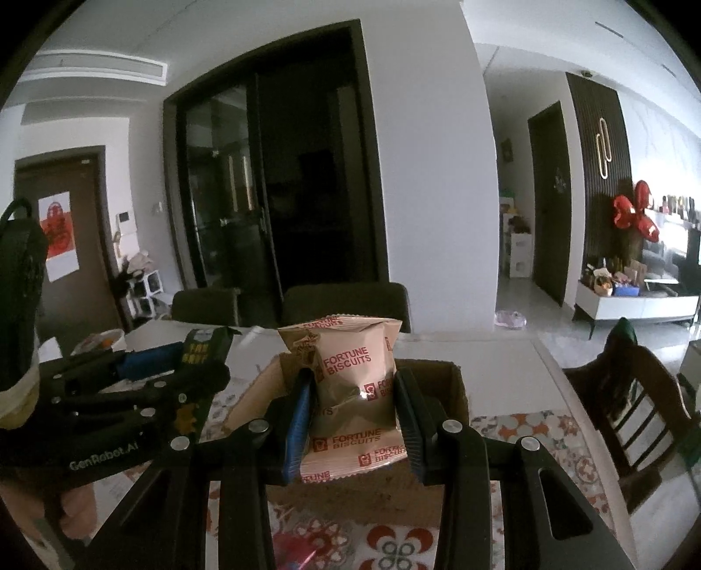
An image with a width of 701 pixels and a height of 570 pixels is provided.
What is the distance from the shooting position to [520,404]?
15.11 inches

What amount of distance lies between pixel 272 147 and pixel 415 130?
0.871 meters

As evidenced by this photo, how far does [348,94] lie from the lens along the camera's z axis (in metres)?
1.243

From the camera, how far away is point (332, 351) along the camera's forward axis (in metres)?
0.107

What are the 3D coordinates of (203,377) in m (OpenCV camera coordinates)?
(-0.082, 0.041, 0.126)

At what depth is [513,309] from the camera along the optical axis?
7.602ft

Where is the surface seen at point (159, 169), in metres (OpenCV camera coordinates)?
(-1.506, -1.022, 1.491)

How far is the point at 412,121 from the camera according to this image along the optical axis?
3.616ft

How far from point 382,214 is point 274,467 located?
135.8 centimetres

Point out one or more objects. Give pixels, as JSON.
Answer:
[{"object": "wrappers", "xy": [294, 548]}]

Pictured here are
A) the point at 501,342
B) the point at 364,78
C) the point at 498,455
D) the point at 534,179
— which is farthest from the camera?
the point at 534,179

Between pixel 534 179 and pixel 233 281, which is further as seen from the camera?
pixel 534 179

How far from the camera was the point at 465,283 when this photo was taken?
1.360 m

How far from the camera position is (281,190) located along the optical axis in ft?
5.019

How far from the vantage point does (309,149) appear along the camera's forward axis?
1.416m

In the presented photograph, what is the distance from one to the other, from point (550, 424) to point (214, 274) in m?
2.113

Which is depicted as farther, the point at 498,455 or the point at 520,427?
the point at 520,427

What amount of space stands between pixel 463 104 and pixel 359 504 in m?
1.531
